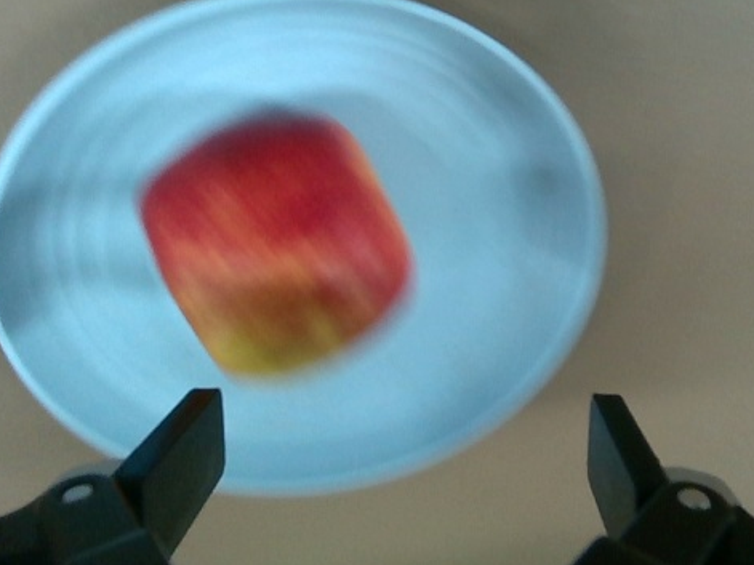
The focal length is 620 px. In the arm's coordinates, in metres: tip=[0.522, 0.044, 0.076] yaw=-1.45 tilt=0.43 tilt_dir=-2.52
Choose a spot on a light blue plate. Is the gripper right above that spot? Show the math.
Light blue plate: at (479, 152)
Where the gripper would land: (378, 299)
Gap right in the image ≈ 0.042 m
Gap up in the image ≈ 0.043 m
Image right, in the arm's axes = (cos(yaw), sin(yaw)) = (cos(-1.45), sin(-1.45)) = (0.121, -0.993)
Image up, in the arm's axes = (-sin(yaw), cos(yaw)) = (0.993, 0.121)
Move = gap right × image right + gap up × image up = 0.042 × (0.121, -0.993) + 0.043 × (0.993, 0.121) = (0.048, -0.037) m
New position = tip + move = (0.522, 0.044) + (0.048, -0.037) = (0.570, 0.007) m
Distance to move = √(0.048² + (-0.037)²) = 0.061 m
Lined up (within 0.02 m)? 0.061 ≥ 0.02, so no
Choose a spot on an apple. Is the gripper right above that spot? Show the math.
Apple: at (276, 236)
Where the gripper would land: (378, 299)
Gap right in the image ≈ -0.030 m
Gap up in the image ≈ 0.032 m
Image right, in the arm's axes = (cos(yaw), sin(yaw)) = (cos(-1.45), sin(-1.45)) = (0.121, -0.993)
Image up, in the arm's axes = (-sin(yaw), cos(yaw)) = (0.993, 0.121)
Move = gap right × image right + gap up × image up = -0.030 × (0.121, -0.993) + 0.032 × (0.993, 0.121) = (0.028, 0.034) m
New position = tip + move = (0.522, 0.044) + (0.028, 0.034) = (0.550, 0.078) m
Distance to move = √(0.028² + 0.034²) = 0.044 m
Lined up (within 0.02 m)? 0.044 ≥ 0.02, so no
